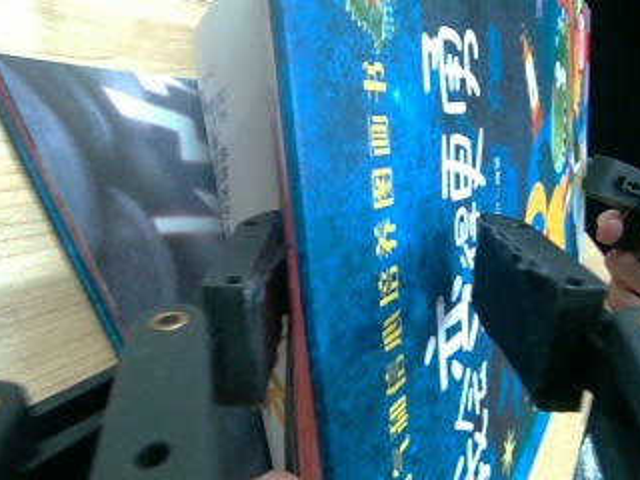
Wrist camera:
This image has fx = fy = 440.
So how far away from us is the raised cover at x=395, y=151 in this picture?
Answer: around 4.1in
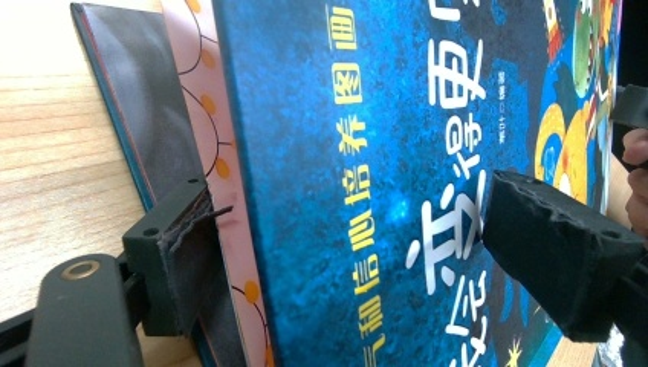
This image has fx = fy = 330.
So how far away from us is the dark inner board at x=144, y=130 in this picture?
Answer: around 4.7in
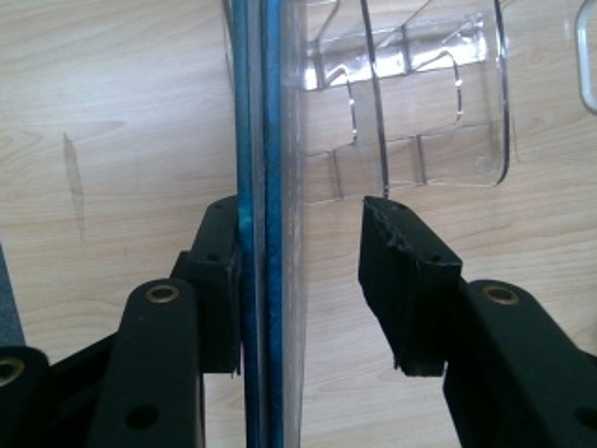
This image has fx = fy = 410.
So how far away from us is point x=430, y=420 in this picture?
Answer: around 16.7in
